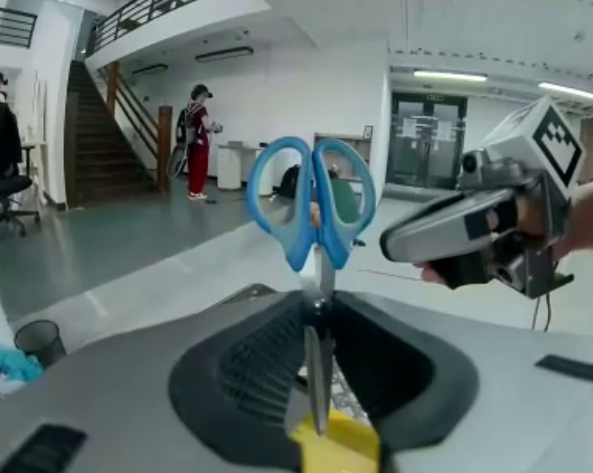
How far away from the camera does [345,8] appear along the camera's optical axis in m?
1.887

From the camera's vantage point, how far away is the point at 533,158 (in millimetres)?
120

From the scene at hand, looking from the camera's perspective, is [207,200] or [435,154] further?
[435,154]

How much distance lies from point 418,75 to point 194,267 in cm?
406.6

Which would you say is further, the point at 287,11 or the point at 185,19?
the point at 185,19

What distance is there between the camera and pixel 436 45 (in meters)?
2.390

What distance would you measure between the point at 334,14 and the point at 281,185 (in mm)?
2632

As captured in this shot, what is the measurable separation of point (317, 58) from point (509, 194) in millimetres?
3837

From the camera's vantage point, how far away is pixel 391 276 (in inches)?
84.22

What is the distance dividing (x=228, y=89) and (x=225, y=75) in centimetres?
29.9

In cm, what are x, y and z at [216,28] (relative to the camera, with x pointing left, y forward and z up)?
(117.0, 228.1, 270.2)

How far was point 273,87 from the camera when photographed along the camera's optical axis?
3.307 meters

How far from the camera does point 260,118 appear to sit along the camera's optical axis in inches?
141.12

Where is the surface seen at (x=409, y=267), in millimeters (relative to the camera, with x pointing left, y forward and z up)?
(-1133, 2274, -354)

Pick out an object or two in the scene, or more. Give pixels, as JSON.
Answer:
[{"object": "scissors", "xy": [317, 203]}]

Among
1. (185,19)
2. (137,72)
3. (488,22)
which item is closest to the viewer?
(488,22)

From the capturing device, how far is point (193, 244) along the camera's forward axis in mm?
1870

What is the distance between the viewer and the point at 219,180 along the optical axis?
3.886m
